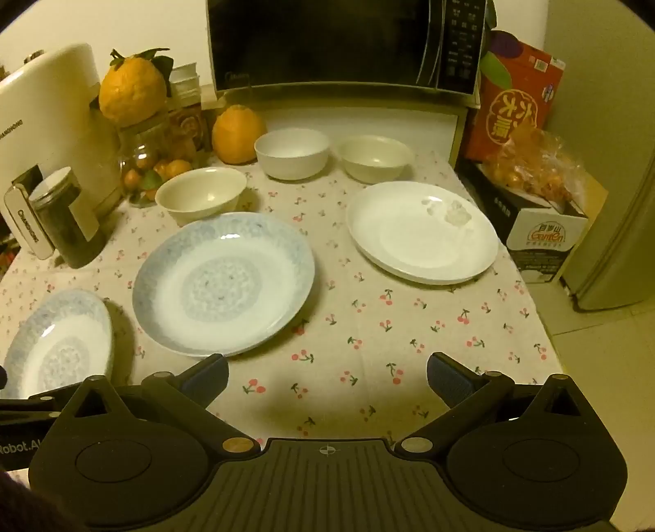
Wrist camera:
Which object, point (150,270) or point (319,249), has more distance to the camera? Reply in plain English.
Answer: Depth comparison of point (150,270) and point (319,249): the farther is point (319,249).
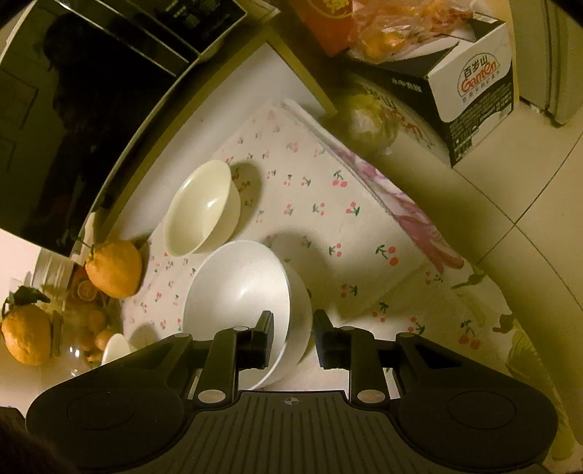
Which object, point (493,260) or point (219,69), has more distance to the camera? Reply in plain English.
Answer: Depth comparison of point (493,260) and point (219,69): the farther is point (493,260).
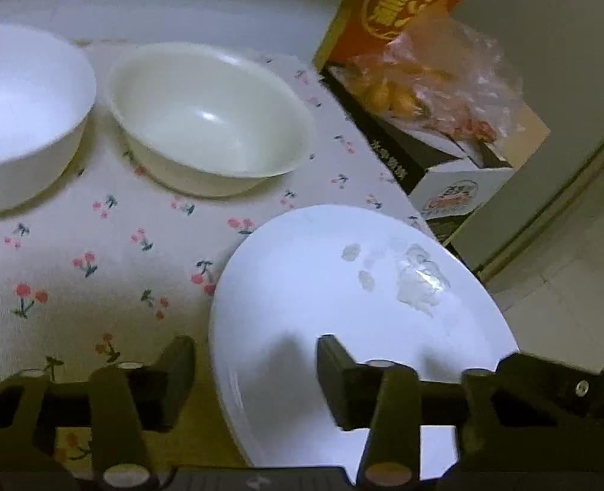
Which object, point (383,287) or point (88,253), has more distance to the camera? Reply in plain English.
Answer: Depth comparison of point (383,287) and point (88,253): the farther is point (383,287).
